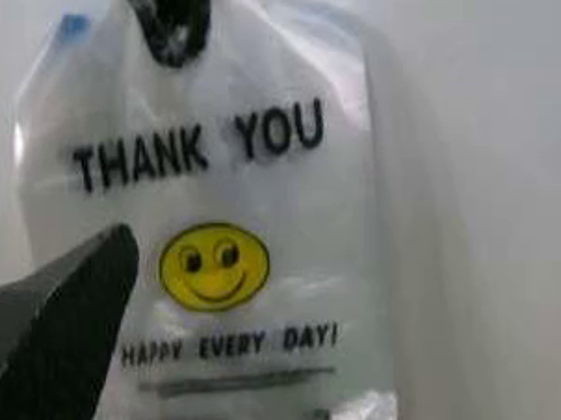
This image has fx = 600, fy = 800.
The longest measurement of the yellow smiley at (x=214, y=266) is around 10.5 cm.
